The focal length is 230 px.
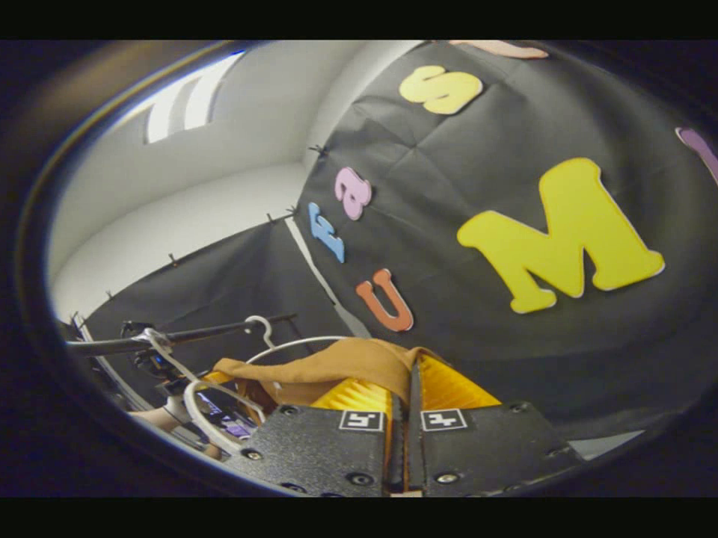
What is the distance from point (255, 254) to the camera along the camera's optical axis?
110.5 centimetres

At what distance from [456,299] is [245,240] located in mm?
1102

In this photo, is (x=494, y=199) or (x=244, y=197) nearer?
(x=494, y=199)

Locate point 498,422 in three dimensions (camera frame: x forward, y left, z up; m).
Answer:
(0.048, -0.045, -0.060)

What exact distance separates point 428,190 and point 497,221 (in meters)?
0.187

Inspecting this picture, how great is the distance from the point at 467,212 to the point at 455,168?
0.371 ft

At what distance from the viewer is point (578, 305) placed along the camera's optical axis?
0.908 ft

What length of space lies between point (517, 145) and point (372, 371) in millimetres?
424

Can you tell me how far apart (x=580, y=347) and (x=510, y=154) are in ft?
1.689

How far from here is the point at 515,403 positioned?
55 millimetres

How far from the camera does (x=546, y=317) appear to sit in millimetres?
360

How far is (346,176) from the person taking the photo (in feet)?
2.267

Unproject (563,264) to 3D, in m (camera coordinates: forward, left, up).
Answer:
(0.280, -0.364, 0.020)

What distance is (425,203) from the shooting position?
511mm

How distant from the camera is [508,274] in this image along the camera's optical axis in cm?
40.7

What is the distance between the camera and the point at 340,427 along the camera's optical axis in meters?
0.059

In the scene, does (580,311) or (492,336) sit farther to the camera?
(492,336)

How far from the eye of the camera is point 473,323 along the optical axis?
0.561m

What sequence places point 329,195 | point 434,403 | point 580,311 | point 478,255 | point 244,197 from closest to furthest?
point 434,403
point 580,311
point 478,255
point 329,195
point 244,197

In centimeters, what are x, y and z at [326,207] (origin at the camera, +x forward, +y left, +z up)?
(86.9, 13.8, 27.9)

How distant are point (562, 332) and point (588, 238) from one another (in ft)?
0.902

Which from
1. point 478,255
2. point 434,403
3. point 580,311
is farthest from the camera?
point 478,255

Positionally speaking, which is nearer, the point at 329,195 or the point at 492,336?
the point at 492,336
